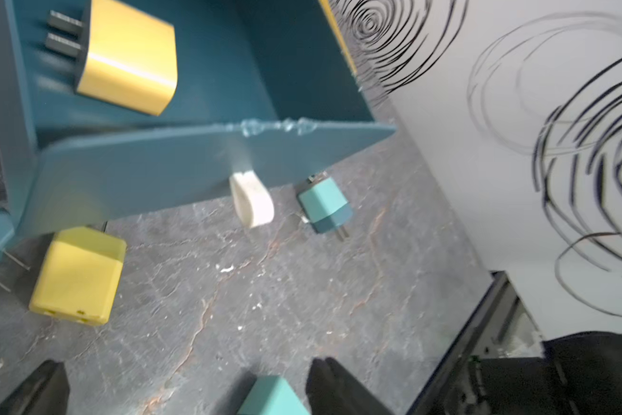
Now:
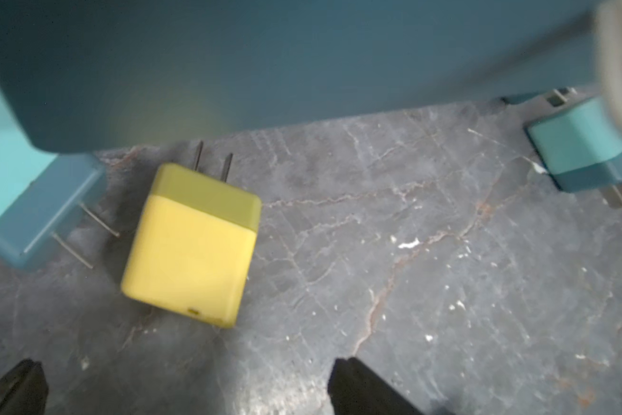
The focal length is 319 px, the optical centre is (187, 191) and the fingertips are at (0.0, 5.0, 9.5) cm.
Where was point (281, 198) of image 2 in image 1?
[144, 243]
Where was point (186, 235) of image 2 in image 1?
[76, 265]
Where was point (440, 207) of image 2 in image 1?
[247, 245]
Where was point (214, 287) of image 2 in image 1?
[95, 296]
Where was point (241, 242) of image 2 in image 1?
[112, 268]
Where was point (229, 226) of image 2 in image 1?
[105, 259]
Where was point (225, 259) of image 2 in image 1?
[102, 278]
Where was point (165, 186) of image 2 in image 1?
[63, 235]
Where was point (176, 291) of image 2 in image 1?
[69, 300]
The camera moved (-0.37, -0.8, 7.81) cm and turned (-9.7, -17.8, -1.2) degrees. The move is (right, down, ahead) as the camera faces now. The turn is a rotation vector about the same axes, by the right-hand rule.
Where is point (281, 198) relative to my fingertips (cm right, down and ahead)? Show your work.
Match in image 1: (144, 243)
Lens distortion: small
Without the rotation = (144, 243) rotated by (9.7, 17.8, 1.2) degrees = (244, 188)
Disparity in x = 244 − 281 = -37 px
Pixels from centre = 244 − 187 = 57 px
Depth = (focal length × move right − pixels from centre × move ahead) ÷ disparity = (319 × (-0.37) − 57 × 7.81) ÷ (-37) = (-118.03 − 445.17) ÷ (-37) = -563.2 ÷ (-37) = 15.2 cm
Right of the camera = (x − centre x) × depth ÷ focal length = (281 − 187) × 15.2 ÷ 319 = 4.5 cm
Down from the camera = (y − centre y) × depth ÷ focal length = (198 − 191) × 15.2 ÷ 319 = 0.3 cm
From the fingertips = (right, down, depth) − fingertips = (4.5, 0.3, 15.2) − (0.0, 5.0, 9.5) = (4.5, -4.7, 5.7) cm
If I closed now, would that point be between the fingertips? no
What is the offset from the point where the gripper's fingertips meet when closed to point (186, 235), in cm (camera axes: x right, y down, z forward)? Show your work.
Match in image 1: (76, 265)
Lens distortion: small, but non-square pixels can throw off triangulation
Depth by eye ≈ 10.7 cm
Right of the camera = (x − centre x) × depth ÷ focal length = (186 − 187) × 10.7 ÷ 319 = 0.0 cm
Down from the camera = (y − centre y) × depth ÷ focal length = (235 − 191) × 10.7 ÷ 319 = 1.5 cm
From the fingertips = (right, down, depth) − fingertips = (0.0, 1.5, 10.7) − (0.0, 5.0, 9.5) = (0.0, -3.5, 1.2) cm
If I closed now, would that point be between the fingertips? no
